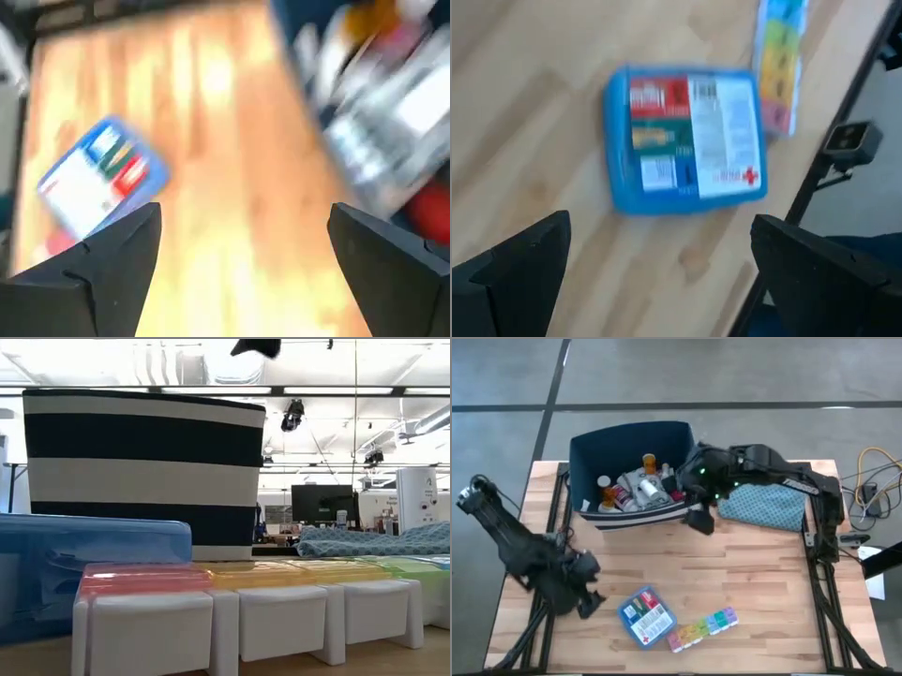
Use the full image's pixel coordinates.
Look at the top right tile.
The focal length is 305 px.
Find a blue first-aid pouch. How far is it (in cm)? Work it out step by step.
Position in the image: (686, 138)
Endpoints: (681, 68), (688, 213)
Apparent span = sqrt((688 - 681)^2 + (213 - 68)^2) = 145 px
Real span: about 14.5 cm
Depth = focal length * real span / apparent span = 305 * 14.5 / 145 = 30.5 cm
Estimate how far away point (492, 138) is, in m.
0.279
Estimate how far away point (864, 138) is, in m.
0.369
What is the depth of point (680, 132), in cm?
30.0
